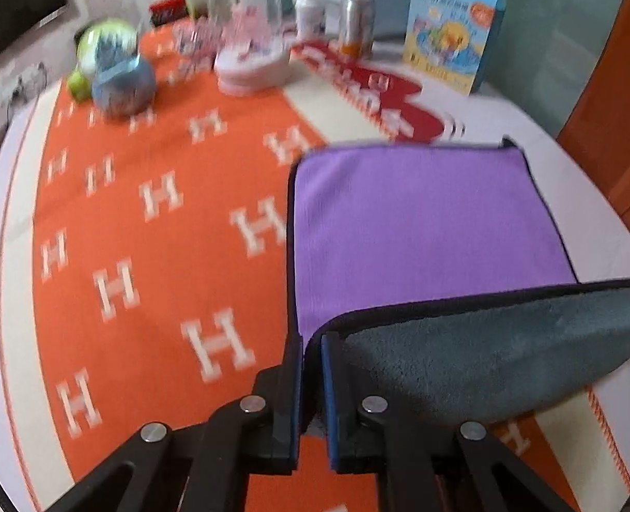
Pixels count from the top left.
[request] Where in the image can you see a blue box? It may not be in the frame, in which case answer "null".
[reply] [452, 36]
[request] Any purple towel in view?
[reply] Yes.
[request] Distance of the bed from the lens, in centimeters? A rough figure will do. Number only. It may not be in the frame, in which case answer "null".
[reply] null
